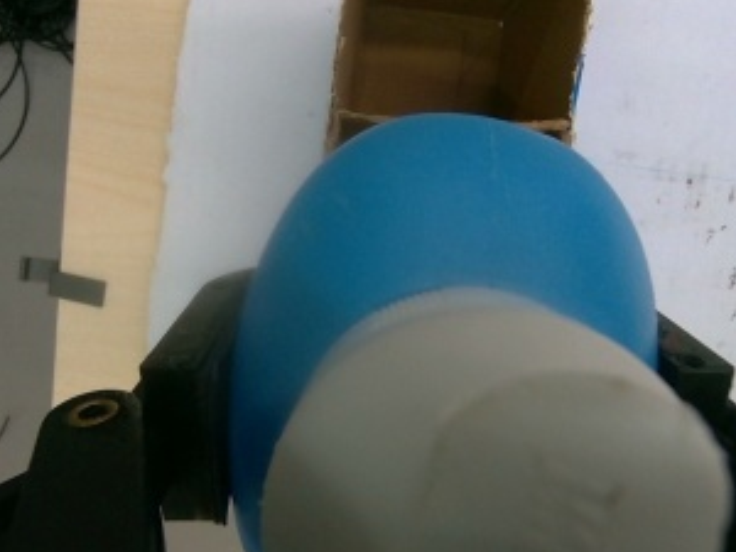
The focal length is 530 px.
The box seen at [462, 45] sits 36.6 centimetres from the camera.
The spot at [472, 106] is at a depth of 37.2 centimetres.
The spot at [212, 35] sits 37.4 centimetres from the camera.
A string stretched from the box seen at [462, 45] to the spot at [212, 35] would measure 17.6 centimetres.
